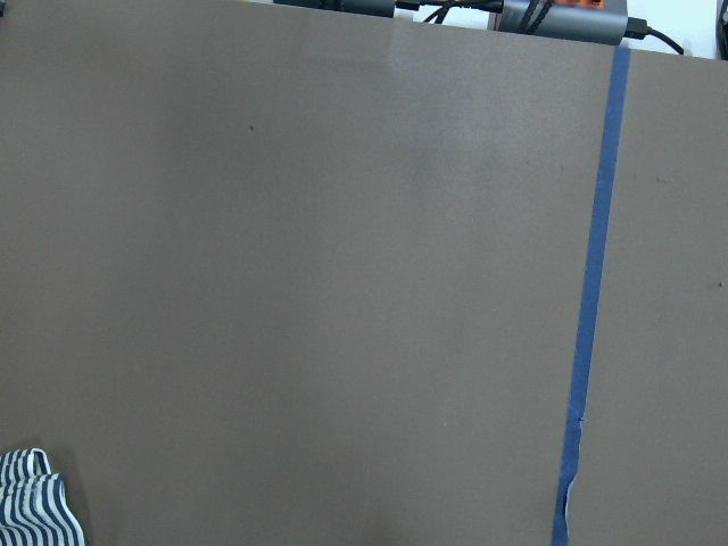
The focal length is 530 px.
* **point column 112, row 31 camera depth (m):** 0.32
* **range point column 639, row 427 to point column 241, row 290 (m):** 0.25
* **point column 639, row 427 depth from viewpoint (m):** 0.31
